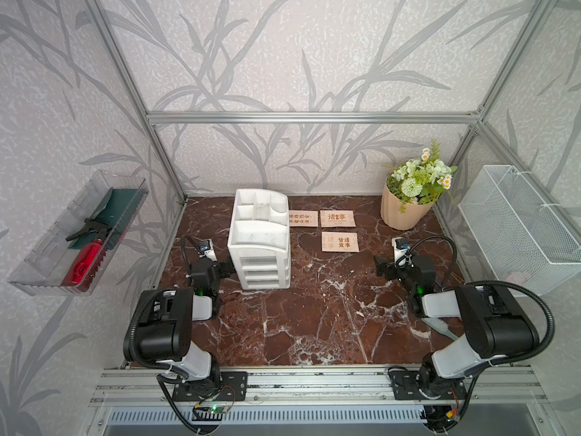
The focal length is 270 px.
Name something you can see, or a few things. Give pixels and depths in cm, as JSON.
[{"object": "aluminium front rail", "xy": [354, 386], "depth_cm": 76.3}, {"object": "red brush", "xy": [85, 268], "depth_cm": 59.1}, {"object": "beige flower pot", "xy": [392, 216], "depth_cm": 103.9}, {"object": "green cloth", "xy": [116, 211], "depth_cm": 74.4}, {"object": "white green artificial flowers", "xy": [421, 180], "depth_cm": 84.2}, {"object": "black clamp tool", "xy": [103, 229], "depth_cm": 66.7}]
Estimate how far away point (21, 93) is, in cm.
55.0
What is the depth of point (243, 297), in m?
0.923
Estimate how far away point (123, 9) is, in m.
0.733
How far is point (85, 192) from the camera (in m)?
0.716
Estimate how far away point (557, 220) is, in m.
0.662
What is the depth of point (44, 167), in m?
0.601
